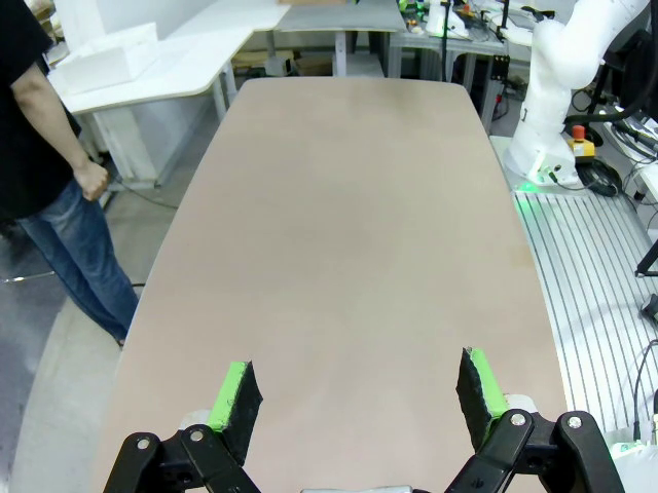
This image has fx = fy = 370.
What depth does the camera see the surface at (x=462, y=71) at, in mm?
About 2198 millimeters

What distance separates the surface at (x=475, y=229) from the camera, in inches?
About 22.8 inches

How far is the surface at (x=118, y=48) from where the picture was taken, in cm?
About 102.4 centimeters

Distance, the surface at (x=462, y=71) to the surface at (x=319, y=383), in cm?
About 242.0 centimeters

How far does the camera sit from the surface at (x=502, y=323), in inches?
About 18.5 inches

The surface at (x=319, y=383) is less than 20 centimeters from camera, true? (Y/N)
N

